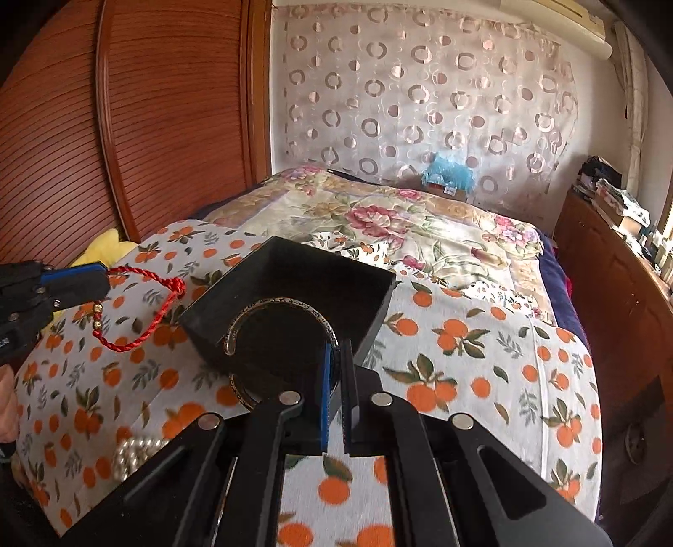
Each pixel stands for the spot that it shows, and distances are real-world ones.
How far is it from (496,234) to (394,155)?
43.32 inches

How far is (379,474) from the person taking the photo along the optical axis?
142 millimetres

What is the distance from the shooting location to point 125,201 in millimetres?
623

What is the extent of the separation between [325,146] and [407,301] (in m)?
1.991

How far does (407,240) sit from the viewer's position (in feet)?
2.944

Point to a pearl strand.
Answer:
(135, 452)

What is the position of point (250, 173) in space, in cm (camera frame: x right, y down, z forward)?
(-44.1, -58.1, 122.0)

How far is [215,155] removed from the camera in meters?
0.956

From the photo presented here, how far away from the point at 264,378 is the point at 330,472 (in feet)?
0.268

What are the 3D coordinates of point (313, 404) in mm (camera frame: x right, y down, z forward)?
(-7, 40, 78)

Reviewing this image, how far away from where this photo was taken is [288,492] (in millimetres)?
130

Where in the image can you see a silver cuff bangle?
(269, 305)

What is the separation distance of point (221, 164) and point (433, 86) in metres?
1.486

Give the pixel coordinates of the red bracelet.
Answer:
(143, 312)

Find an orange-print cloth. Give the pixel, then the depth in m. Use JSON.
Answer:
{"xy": [463, 349], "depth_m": 0.222}

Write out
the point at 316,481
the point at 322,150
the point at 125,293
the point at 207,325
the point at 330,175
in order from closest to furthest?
the point at 316,481, the point at 207,325, the point at 125,293, the point at 330,175, the point at 322,150

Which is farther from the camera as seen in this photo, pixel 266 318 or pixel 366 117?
pixel 366 117

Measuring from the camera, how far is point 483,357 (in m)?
0.214

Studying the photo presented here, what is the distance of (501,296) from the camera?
67.3 centimetres

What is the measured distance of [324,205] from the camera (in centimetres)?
111.5

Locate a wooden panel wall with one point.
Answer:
(126, 126)

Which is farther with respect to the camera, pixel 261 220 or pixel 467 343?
pixel 261 220
